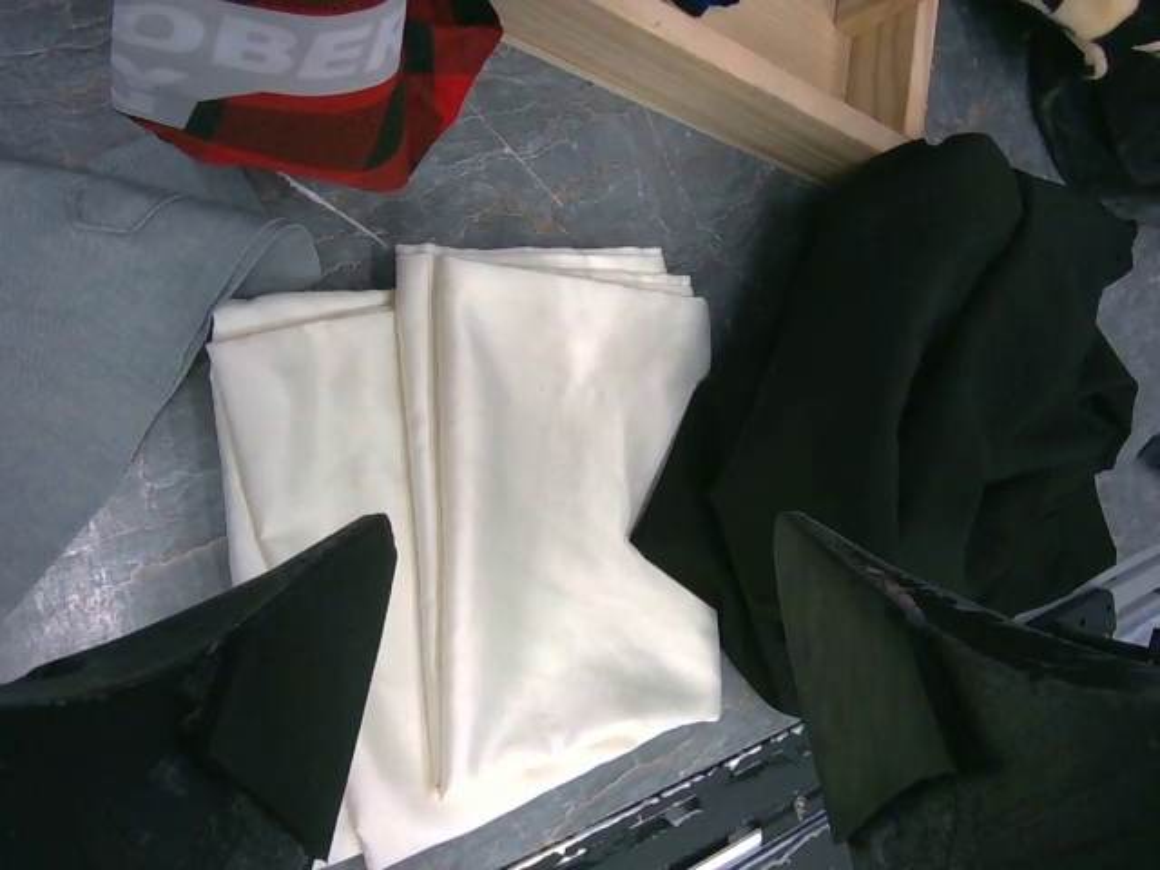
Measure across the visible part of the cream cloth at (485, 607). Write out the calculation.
True size: about 24.5 cm
Edge pixels: (449, 253), (506, 810)
Size in the image = sqrt((506 - 449)^2 + (810 - 253)^2) = 560 px
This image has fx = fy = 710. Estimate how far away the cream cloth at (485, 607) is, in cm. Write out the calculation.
Depth = focal length * true size / size in the image = 710 * 24.5 / 560 = 31.1 cm
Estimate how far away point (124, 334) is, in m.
0.242
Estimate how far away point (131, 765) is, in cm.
6.3
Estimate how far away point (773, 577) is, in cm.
34.8
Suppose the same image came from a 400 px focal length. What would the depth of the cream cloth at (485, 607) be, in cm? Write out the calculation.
Depth = focal length * true size / size in the image = 400 * 24.5 / 560 = 17.5 cm
